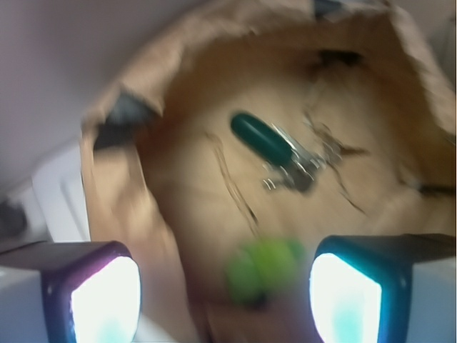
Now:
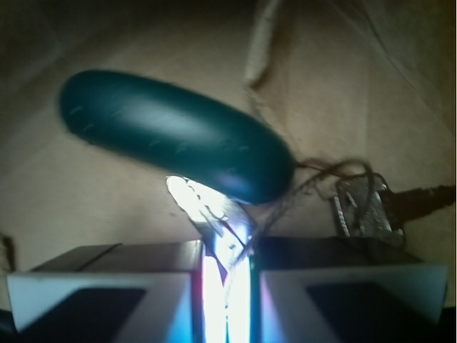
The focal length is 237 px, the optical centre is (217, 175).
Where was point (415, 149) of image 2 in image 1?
[345, 130]
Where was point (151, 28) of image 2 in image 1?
[265, 73]
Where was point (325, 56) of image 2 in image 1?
[321, 95]
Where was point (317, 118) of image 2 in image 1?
[314, 115]
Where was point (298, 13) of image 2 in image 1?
[315, 77]
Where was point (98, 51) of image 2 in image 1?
[247, 79]
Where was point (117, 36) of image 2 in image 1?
[254, 75]
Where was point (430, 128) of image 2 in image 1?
[352, 124]
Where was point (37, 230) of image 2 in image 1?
[220, 135]
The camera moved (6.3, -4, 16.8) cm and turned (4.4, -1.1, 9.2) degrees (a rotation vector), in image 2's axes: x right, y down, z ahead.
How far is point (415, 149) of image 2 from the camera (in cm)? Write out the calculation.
Match in image 1: (345, 130)
Lens distortion: too large to triangulate
Estimated depth ≈ 7.7 cm
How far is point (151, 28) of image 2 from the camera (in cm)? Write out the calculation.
Match in image 1: (265, 73)
Lens distortion: too large to triangulate
Estimated depth ≈ 8.3 cm
